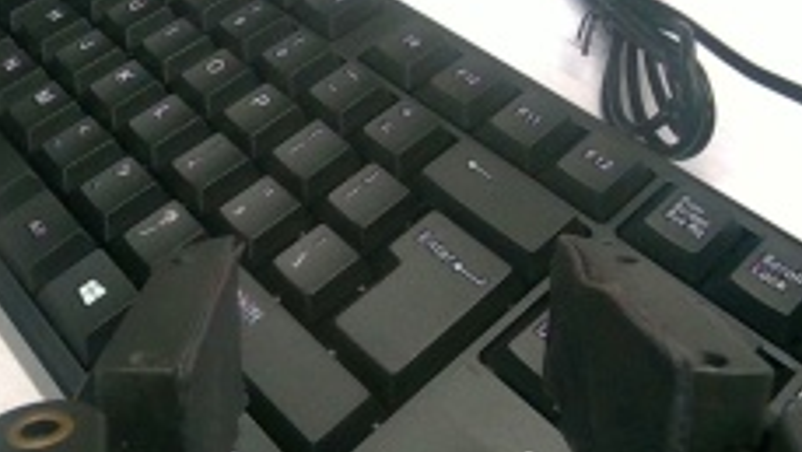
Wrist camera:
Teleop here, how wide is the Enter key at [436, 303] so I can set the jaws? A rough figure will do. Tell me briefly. The Enter key at [436, 303] is roughly 2 centimeters across.
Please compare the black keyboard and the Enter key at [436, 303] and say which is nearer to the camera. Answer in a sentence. Measured from the camera, the closer of the black keyboard and the Enter key at [436, 303] is the Enter key.
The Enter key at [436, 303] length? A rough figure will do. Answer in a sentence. The longest visible dimension of the Enter key at [436, 303] is 4 centimeters.
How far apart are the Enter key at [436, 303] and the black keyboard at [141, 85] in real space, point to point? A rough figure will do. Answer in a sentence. The distance of the Enter key at [436, 303] from the black keyboard at [141, 85] is about 10 centimeters.
